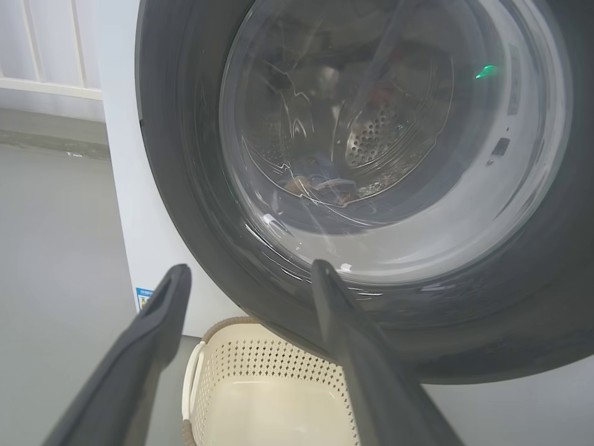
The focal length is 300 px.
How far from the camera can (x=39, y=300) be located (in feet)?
1.80

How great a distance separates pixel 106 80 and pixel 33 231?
61.6 cm

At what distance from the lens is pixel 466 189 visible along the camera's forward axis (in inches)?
15.79

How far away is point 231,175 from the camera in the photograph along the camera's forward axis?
0.36 m

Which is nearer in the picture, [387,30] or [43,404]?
[387,30]

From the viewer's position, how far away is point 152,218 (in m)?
0.40

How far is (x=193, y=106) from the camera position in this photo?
1.007 feet

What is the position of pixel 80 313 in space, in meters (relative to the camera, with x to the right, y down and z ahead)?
(-0.429, 0.181, 0.552)

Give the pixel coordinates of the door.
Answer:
[576,278]

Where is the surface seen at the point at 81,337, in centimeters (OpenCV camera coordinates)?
(-39.9, 21.4, 51.5)

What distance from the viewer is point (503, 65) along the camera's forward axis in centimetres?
31.9

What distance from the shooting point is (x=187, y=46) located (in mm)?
272

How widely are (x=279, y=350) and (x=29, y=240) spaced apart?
0.66 m

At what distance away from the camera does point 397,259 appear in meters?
0.45

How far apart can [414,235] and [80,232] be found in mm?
768

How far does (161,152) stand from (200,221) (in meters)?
0.09

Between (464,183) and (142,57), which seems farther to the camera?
(464,183)

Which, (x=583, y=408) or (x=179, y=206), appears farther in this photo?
(x=583, y=408)
